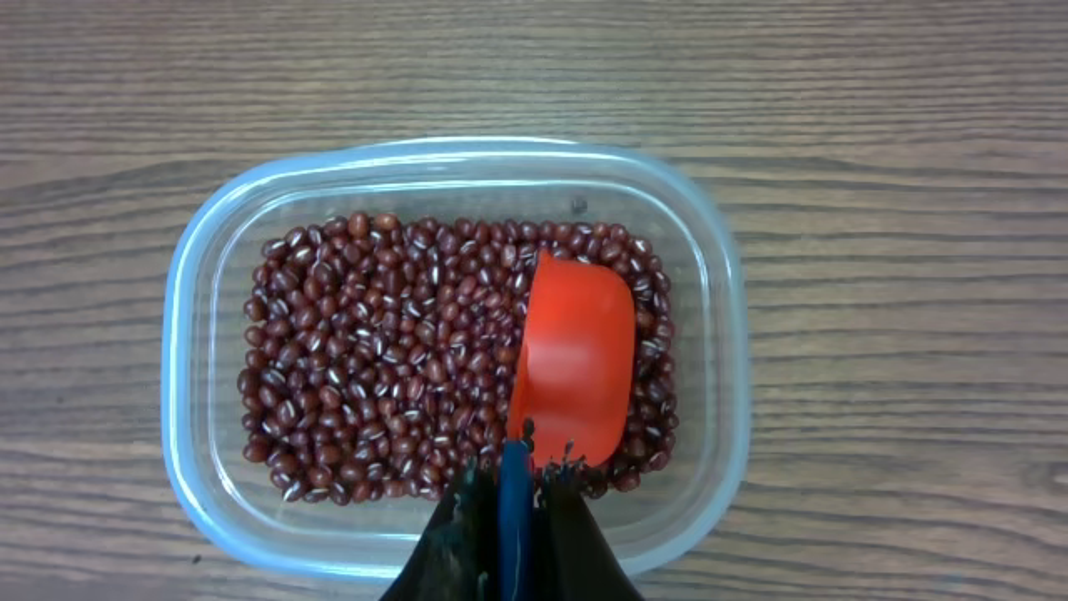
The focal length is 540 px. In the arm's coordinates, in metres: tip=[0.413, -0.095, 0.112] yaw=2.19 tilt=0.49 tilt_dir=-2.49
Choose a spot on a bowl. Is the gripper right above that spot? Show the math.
Bowl: at (488, 177)
Going straight down, the gripper lands at: (537, 406)
Error right in the image: about -0.014 m
Error up in the image: about 0.072 m
Image right, in the arm's axes = (cos(yaw), sin(yaw)) = (cos(2.19), sin(2.19)) = (-0.580, 0.814)
Image up, in the arm's axes = (-sin(yaw), cos(yaw)) = (-0.814, -0.580)
Move = error right * image right + error up * image up = -0.014 * (-0.580, 0.814) + 0.072 * (-0.814, -0.580) = (-0.050, -0.053) m
Target = tip + move = (0.413, -0.095) + (-0.050, -0.053) = (0.363, -0.148) m
Distance to move = sqrt((-0.050)^2 + (-0.053)^2) = 0.073 m
Lined up (within 0.02 m)? 0.073 >= 0.02, so no
